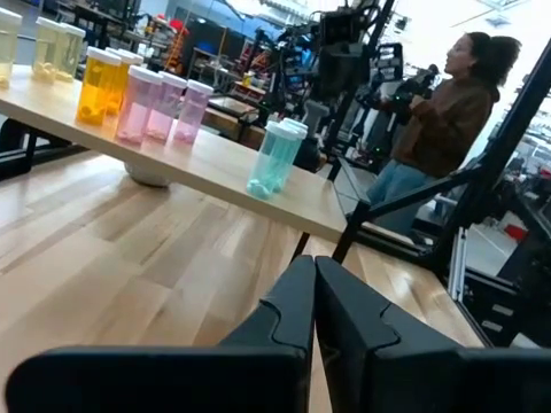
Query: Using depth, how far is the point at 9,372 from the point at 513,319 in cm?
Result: ~88.3 centimeters
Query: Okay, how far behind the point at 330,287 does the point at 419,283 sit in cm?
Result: The point at 419,283 sits 59.9 centimeters further back.
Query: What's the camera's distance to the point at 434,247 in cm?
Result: Close to 77.0 centimeters.
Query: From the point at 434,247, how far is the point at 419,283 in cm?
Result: Just about 12.5 centimeters.
